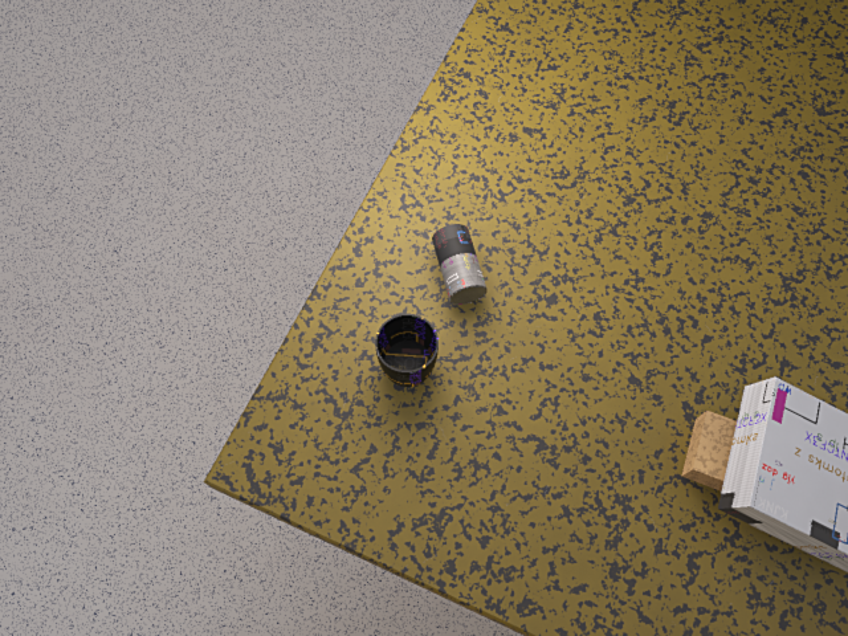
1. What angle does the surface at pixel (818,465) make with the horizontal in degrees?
about 16°
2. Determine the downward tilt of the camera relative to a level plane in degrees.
about 65°
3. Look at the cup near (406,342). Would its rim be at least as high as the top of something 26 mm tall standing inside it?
yes
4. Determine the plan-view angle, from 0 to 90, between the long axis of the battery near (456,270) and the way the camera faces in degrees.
about 14°
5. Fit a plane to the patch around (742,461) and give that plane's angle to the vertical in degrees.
about 16°
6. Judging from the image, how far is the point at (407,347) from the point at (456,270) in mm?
about 76 mm
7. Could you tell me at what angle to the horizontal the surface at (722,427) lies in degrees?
about 0°
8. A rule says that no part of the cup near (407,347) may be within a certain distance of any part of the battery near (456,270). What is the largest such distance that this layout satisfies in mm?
about 38 mm
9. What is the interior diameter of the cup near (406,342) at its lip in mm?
about 46 mm
